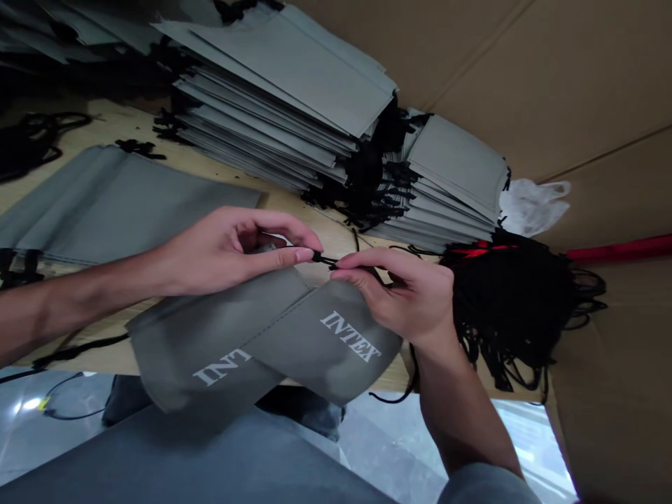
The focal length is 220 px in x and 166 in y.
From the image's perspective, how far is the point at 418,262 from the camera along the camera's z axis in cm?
16.8

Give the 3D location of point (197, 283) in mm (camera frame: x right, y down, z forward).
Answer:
(-92, 28, 138)

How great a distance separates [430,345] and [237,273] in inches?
7.15

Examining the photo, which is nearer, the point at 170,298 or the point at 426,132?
the point at 170,298

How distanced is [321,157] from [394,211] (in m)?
0.139

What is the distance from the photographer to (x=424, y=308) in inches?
6.77

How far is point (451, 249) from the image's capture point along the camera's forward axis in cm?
40.4

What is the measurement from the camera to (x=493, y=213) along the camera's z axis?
0.351m

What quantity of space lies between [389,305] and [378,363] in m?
0.131

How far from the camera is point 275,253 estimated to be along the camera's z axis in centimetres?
16.9

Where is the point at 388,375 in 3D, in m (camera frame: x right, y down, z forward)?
(0.065, 0.207, 0.280)

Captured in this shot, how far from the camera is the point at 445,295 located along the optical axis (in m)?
0.171

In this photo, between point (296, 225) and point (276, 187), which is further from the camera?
point (276, 187)

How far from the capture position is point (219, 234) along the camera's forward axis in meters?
0.148

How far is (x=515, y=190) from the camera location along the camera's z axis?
1.494 ft

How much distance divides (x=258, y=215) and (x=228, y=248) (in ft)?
0.131

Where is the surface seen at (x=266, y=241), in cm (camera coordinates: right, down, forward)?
(-6.7, -1.3, 20.6)

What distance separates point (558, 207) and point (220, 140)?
61.9 centimetres

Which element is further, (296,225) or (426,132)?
(426,132)

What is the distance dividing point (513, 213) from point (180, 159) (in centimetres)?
63.0

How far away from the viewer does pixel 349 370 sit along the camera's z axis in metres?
0.241
